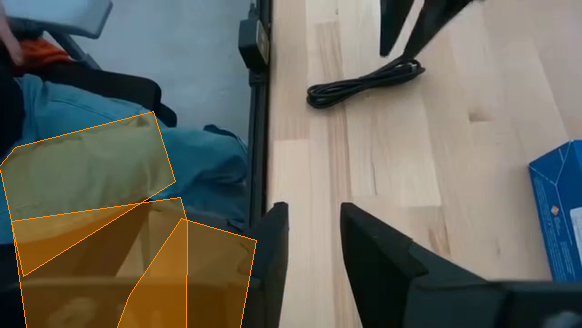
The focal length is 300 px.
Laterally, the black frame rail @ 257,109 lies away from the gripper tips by 53 millimetres left.
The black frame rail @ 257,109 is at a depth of 362 millimetres.
